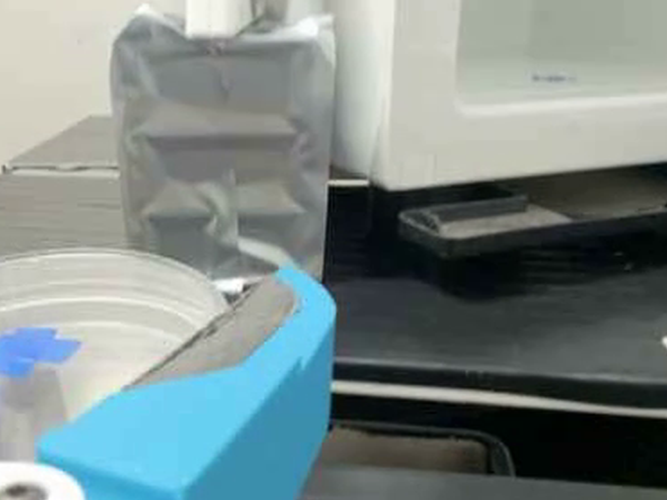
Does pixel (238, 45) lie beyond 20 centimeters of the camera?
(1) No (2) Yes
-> 2
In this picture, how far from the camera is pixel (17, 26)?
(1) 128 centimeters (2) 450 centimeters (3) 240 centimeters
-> 1
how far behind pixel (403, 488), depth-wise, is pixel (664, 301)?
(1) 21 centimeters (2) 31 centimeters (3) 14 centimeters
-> 3
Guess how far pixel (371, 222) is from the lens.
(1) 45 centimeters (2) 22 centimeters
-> 1
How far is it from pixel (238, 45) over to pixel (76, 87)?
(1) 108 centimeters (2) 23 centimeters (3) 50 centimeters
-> 1
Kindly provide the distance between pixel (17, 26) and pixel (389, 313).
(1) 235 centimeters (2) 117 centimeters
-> 2
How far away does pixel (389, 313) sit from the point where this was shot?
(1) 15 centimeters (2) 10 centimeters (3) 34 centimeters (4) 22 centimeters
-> 3
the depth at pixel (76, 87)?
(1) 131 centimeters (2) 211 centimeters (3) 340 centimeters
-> 1
